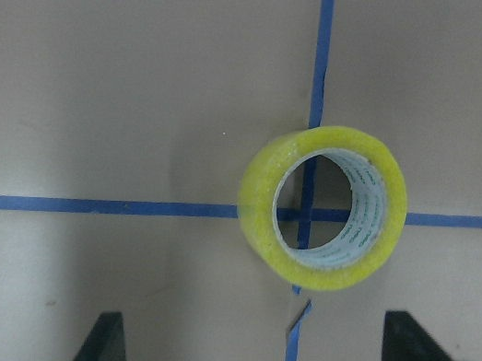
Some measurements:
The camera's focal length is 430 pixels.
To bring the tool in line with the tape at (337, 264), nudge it right.
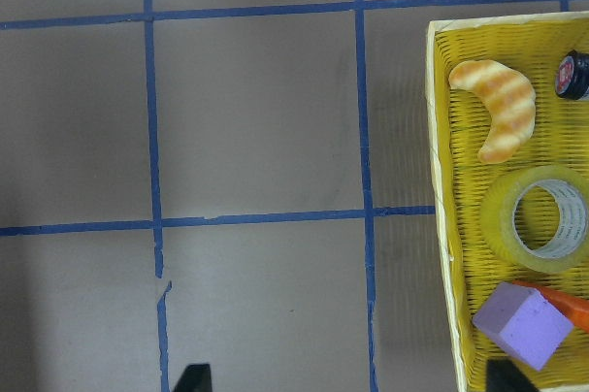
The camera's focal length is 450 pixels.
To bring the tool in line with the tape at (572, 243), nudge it right.
